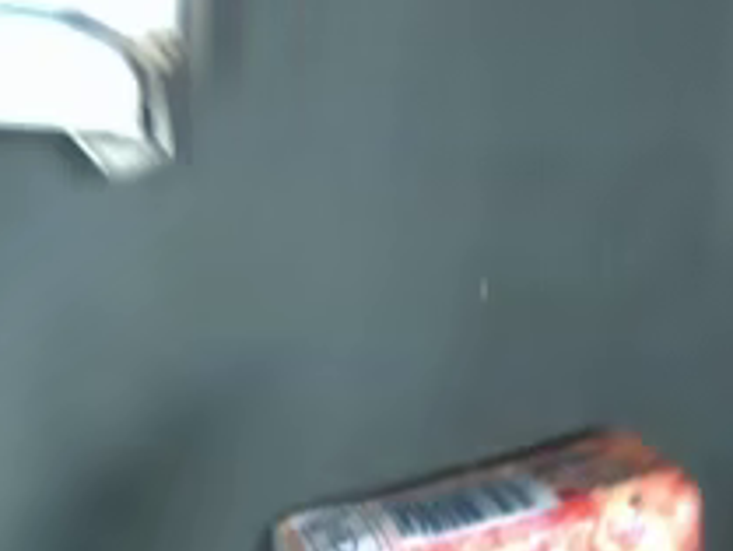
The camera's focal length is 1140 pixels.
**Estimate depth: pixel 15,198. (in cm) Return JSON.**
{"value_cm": 18}

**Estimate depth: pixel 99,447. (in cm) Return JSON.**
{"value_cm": 20}

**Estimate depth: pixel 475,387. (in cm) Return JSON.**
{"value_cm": 22}

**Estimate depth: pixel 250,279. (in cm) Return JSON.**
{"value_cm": 20}

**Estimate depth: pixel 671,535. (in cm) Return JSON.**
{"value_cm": 22}

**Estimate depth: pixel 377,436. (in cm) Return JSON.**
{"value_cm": 22}

